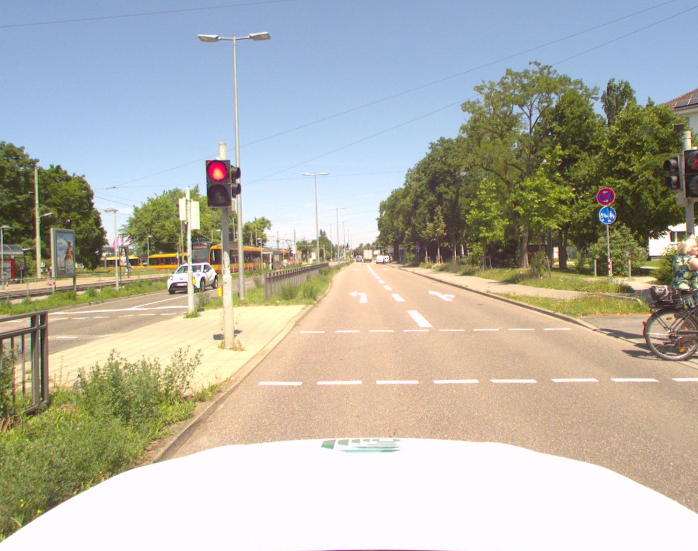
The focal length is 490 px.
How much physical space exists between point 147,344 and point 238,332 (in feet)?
5.90

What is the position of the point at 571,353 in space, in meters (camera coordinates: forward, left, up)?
(7.39, -3.38, -1.16)

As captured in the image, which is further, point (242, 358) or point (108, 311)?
point (108, 311)

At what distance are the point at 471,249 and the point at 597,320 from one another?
49.0 m

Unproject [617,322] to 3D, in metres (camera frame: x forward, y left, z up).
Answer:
(10.06, -5.58, -0.96)

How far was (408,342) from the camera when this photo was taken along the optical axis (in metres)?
8.48

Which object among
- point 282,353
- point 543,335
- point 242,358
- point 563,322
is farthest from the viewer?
point 563,322

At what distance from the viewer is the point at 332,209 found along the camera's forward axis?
234 ft

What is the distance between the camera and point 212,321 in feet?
37.2

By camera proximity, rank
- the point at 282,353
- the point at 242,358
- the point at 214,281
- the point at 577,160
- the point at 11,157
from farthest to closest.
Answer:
1. the point at 11,157
2. the point at 577,160
3. the point at 214,281
4. the point at 282,353
5. the point at 242,358

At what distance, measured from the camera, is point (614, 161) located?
96.0 feet

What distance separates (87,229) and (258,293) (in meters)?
59.1

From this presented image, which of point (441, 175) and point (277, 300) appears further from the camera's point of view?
point (441, 175)

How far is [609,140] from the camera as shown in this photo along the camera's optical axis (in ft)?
97.5

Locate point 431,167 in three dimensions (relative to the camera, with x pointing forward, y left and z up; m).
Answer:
(59.14, -10.22, 13.14)

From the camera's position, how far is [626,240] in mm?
26103

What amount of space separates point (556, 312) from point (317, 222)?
104 ft

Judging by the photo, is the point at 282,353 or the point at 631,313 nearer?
the point at 282,353

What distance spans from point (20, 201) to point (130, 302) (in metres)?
44.0

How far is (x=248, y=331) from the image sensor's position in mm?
9612

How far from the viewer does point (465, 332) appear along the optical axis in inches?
372

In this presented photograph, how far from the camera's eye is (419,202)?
196ft

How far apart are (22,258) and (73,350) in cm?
4655
